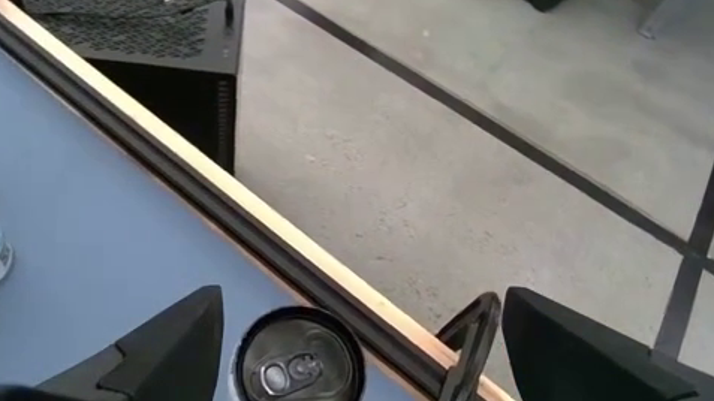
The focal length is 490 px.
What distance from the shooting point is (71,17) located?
858mm

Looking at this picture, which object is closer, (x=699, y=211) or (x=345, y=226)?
(x=345, y=226)

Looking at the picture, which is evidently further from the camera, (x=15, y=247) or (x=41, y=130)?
(x=41, y=130)

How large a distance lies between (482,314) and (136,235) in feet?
0.889

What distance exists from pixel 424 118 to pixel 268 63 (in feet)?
1.968

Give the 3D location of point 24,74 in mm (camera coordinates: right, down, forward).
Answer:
(-305, -116, 427)

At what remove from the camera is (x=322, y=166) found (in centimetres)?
154.8

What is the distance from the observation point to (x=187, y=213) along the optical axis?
1.272ft

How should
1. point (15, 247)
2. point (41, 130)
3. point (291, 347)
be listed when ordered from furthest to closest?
point (41, 130) → point (15, 247) → point (291, 347)

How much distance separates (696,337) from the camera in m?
1.480

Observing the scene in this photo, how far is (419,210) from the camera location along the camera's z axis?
1.533 meters

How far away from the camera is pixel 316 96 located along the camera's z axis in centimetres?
172.6

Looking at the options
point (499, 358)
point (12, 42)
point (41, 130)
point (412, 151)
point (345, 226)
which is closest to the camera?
point (41, 130)

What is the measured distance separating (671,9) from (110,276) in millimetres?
2824

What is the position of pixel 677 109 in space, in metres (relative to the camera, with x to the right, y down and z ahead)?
(1.358, -0.383, 2.151)

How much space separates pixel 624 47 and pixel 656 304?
4.488 ft

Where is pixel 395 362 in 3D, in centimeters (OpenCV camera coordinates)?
(2.8, 11.9, 35.0)

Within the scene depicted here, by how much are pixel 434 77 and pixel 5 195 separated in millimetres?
1740

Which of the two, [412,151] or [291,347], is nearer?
[291,347]

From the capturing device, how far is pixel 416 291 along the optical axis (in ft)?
4.478

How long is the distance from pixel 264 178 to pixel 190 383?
1.422 m

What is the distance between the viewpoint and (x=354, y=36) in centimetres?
196.6

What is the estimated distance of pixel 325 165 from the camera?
1.555 metres
